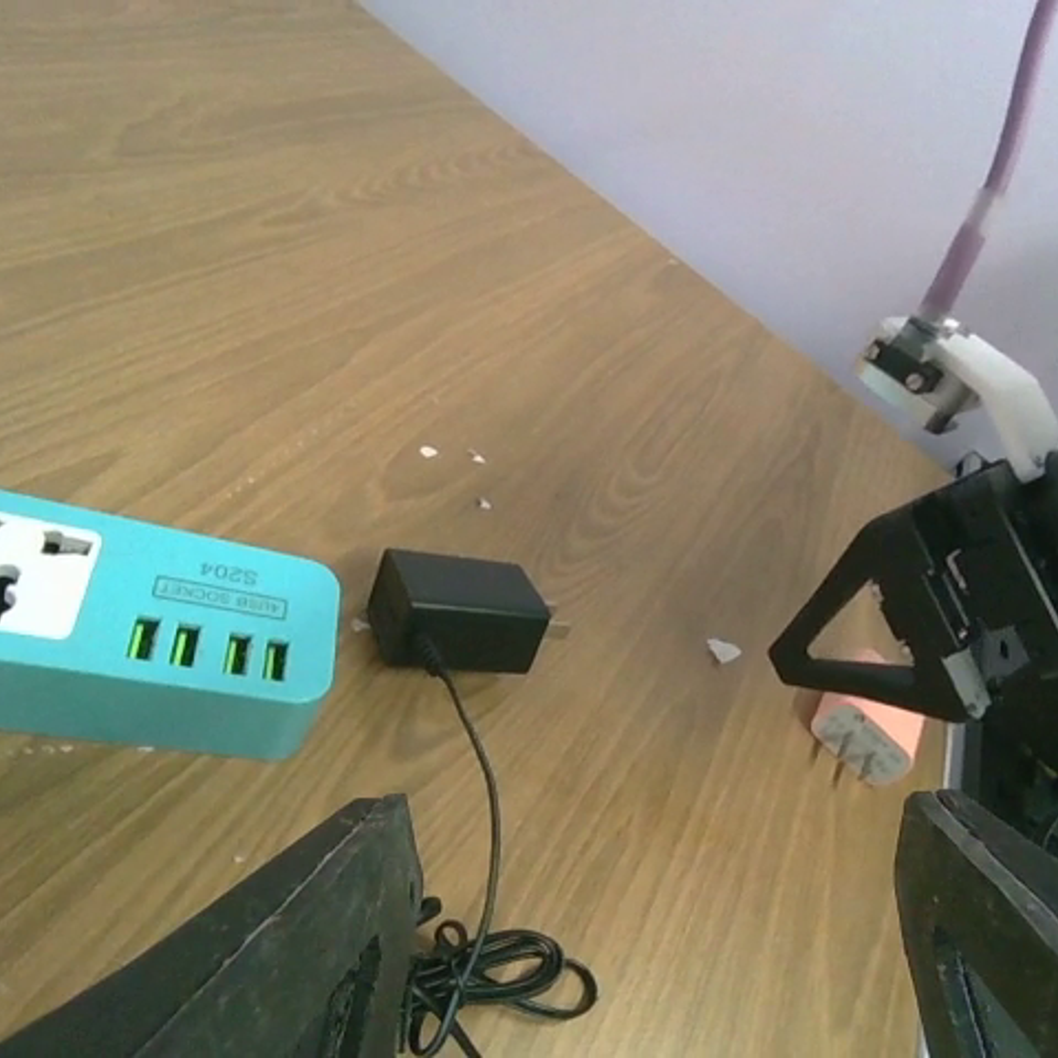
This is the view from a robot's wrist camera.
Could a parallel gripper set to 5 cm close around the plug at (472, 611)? Yes
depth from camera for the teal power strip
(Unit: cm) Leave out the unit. 20.5
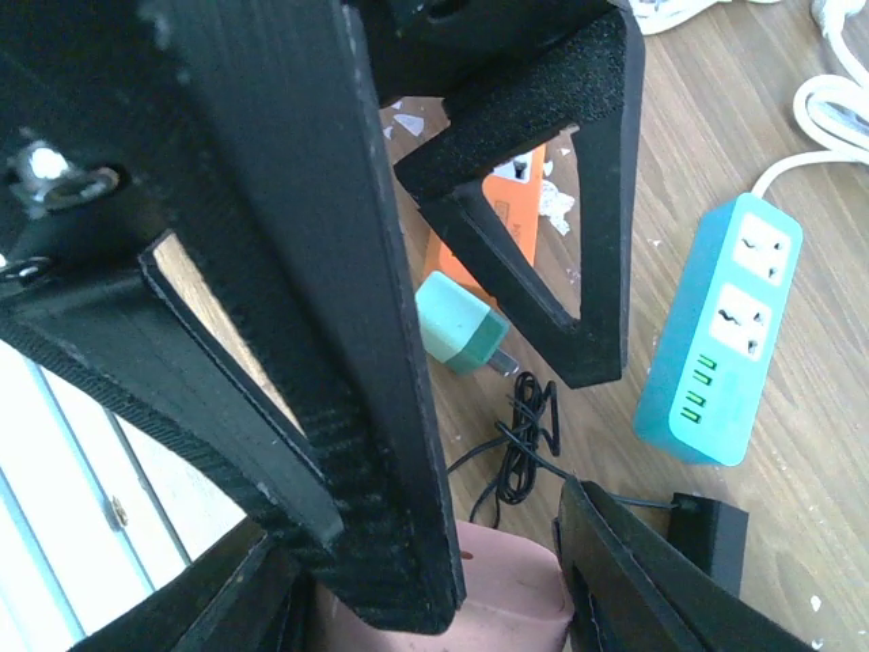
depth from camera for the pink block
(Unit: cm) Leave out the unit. 7.9
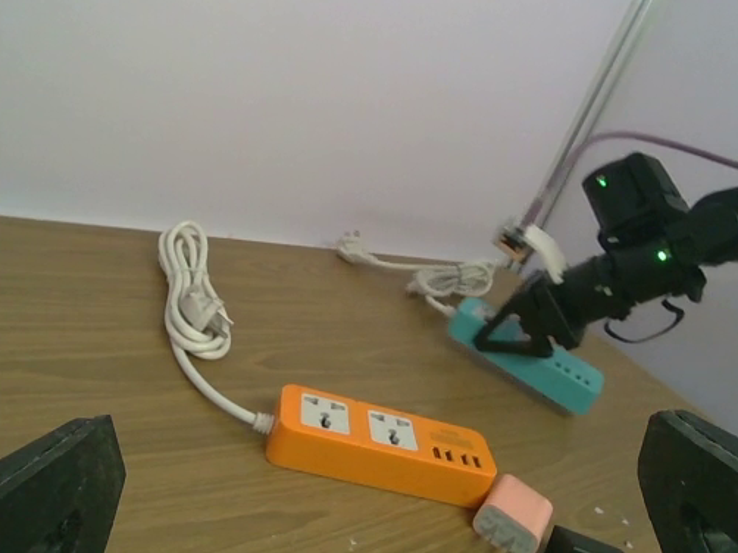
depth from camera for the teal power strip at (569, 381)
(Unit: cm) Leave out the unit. 56.2
